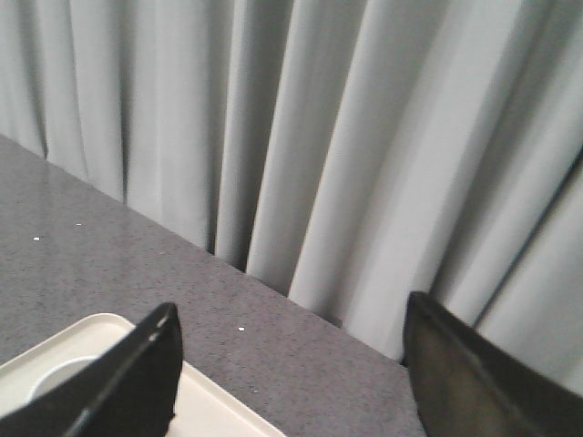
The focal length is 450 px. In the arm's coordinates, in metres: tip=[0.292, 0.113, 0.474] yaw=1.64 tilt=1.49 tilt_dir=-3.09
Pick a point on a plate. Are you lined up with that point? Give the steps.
Plate: pixel (211, 412)
Spot straight below the gripper: below the picture
Offset right in the picture ≈ -0.027 m
Offset up in the picture ≈ 0.257 m
Picture right, in the arm's axes = (cos(yaw), sin(yaw)) = (cos(1.64), sin(1.64)) = (-0.069, 0.998)
Picture up, in the arm's axes = (-sin(yaw), cos(yaw)) = (-0.998, -0.069)
Move = offset right * picture right + offset up * picture up = -0.027 * (-0.069, 0.998) + 0.257 * (-0.998, -0.069) = (-0.255, -0.045) m
Goal = tip + move = (0.292, 0.113) + (-0.255, -0.045) = (0.037, 0.068) m
Length of the move = sqrt((-0.255)^2 + (-0.045)^2) = 0.259 m
Lined up (within 0.02 m)? 0.259 >= 0.02, so no
